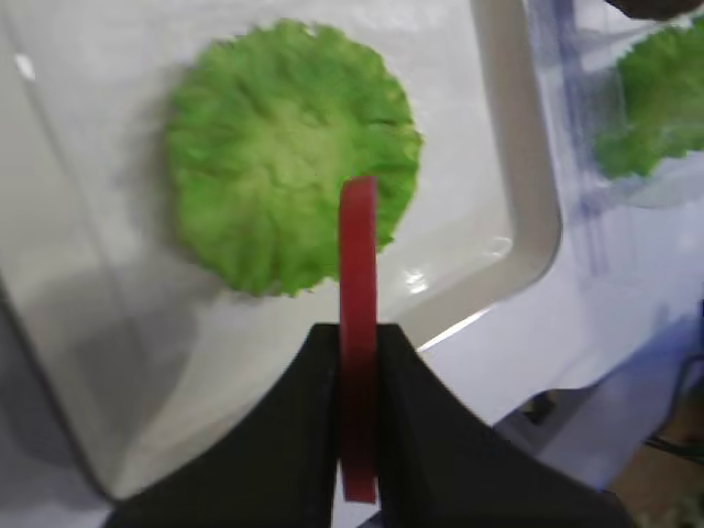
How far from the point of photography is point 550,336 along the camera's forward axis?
359mm

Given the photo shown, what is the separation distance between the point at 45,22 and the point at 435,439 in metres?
0.20

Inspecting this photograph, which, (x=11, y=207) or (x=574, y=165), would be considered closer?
(x=11, y=207)

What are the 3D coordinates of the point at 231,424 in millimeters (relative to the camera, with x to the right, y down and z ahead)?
(-55, 84, 246)

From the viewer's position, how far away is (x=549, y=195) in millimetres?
308

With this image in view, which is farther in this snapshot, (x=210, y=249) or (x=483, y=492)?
(x=210, y=249)

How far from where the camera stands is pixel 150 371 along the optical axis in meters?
0.23

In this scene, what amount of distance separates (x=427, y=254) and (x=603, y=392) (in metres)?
0.23

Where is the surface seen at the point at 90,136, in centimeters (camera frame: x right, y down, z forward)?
(-10.1, -3.9, 20.8)

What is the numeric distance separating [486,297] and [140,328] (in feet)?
0.59

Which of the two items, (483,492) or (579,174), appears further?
(579,174)

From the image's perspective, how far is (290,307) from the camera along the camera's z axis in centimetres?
25.7

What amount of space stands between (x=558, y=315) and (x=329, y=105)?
22.3 centimetres

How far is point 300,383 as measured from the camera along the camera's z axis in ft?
0.29

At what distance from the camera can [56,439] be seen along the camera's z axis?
8.57 inches

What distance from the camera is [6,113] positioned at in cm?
19.4

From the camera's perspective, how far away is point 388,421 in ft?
0.29

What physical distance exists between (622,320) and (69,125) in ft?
1.24

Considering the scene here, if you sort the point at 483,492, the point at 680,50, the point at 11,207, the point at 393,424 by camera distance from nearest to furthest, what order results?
1. the point at 483,492
2. the point at 393,424
3. the point at 11,207
4. the point at 680,50

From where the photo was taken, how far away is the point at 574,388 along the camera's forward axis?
391 millimetres

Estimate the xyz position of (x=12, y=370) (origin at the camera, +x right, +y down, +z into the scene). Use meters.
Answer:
(-0.130, 0.050, 0.207)

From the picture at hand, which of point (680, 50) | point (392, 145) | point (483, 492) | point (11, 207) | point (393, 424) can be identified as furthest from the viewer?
point (680, 50)

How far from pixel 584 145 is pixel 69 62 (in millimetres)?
292
